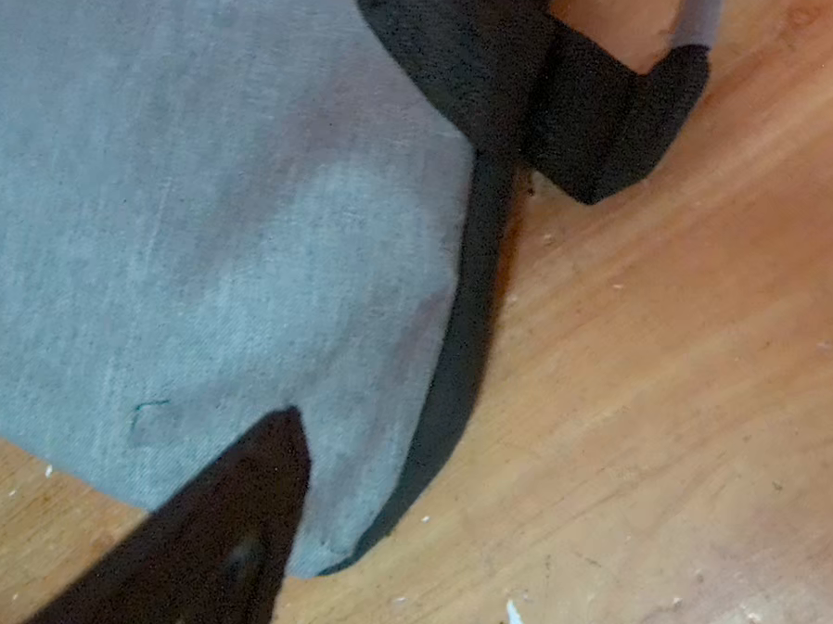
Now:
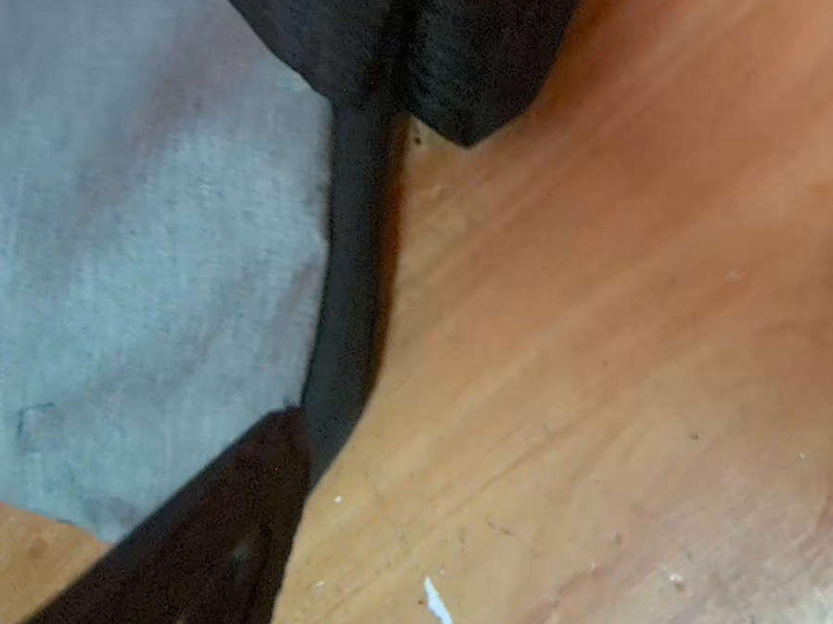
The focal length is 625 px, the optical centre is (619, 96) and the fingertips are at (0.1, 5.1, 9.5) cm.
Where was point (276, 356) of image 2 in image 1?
[401, 377]
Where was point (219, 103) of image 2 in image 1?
[372, 141]
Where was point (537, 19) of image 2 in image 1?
[664, 100]
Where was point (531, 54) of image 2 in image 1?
[656, 129]
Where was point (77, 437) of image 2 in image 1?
[191, 435]
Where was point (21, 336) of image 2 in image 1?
[149, 334]
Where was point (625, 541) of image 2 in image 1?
[707, 580]
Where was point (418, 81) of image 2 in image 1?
[543, 138]
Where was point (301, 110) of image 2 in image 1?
[448, 156]
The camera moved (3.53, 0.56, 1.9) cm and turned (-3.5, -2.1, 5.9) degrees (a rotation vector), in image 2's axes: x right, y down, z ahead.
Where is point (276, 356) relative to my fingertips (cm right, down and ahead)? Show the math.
In image 1: (401, 377)
Lens distortion: small
Corrected for the turn = (401, 377) rotated by (3.5, 2.1, -5.9) degrees = (458, 348)
Disparity in x = 458 - 276 = 182 px
Pixels from centre = 458 - 619 = -161 px
Depth = (focal length * move right - pixels from centre * move ahead) / disparity = (625 * 3.53 - (-161) * 1.9) / 182 = (2206.25 - (-305.9)) / 182 = 2512.15 / 182 = 13.8 cm
Right of the camera: about -7.6 cm
Down from the camera: about 5.4 cm
Offset = (right, down, depth) - fingertips = (-7.6, 5.4, 13.8) - (0.1, 5.1, 9.5) = (-7.7, 0.3, 4.3) cm
Is that point where the fingertips would close? no
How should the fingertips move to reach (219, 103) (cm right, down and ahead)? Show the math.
In image 1: (372, 141)
Lens distortion: small
Corrected for the turn = (372, 141) rotated by (3.5, 2.1, -5.9) degrees = (403, 126)
Disparity in x = 403 - 219 = 184 px
Pixels from centre = 403 - 619 = -216 px
Depth = (focal length * move right - pixels from centre * move ahead) / disparity = (625 * 3.53 - (-216) * 1.9) / 184 = (2206.25 - (-410.4)) / 184 = 2616.65 / 184 = 14.2 cm
Right of the camera = (x - centre x) * depth / focal length = (219 - 619) * 14.2 / 625 = -9.1 cm
Down from the camera = (y - centre y) * depth / focal length = (103 - 96) * 14.2 / 625 = 0.2 cm
Offset = (right, down, depth) - fingertips = (-9.1, 0.2, 14.2) - (0.1, 5.1, 9.5) = (-9.2, -4.9, 4.7) cm
Is that point where the fingertips would close? no
